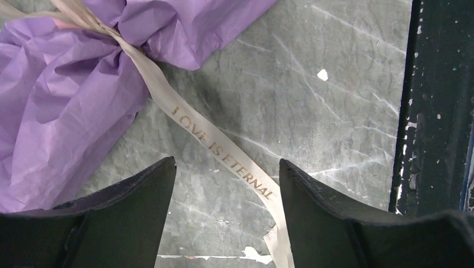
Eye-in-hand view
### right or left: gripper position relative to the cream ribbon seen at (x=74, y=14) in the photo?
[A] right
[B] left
A

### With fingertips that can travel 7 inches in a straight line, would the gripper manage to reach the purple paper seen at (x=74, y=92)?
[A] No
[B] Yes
B

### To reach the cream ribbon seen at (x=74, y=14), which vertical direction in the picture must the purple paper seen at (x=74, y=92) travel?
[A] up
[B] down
A

